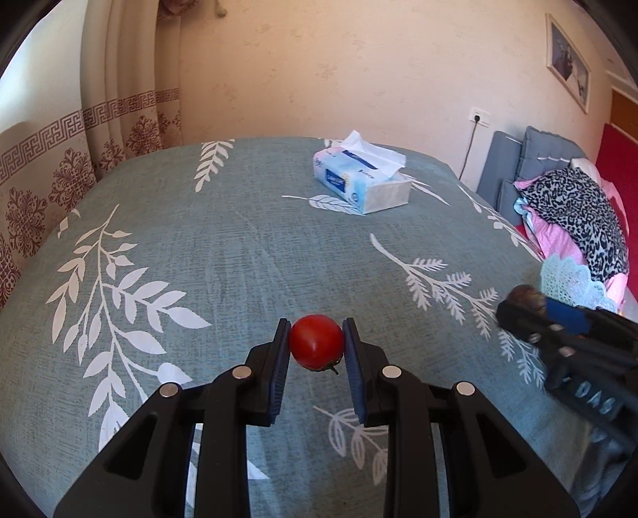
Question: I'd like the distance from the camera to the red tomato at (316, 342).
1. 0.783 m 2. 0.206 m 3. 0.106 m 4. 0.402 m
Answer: 3

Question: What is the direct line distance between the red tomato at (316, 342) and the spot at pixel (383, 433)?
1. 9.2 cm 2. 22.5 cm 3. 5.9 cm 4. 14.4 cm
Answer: 1

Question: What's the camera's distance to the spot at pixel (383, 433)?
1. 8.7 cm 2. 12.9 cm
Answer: 2

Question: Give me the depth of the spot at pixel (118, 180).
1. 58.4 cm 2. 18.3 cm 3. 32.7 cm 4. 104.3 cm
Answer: 3

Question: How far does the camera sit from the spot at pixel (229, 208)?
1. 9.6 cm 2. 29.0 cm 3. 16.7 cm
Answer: 2

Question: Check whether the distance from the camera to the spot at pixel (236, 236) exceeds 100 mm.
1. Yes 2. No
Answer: 1

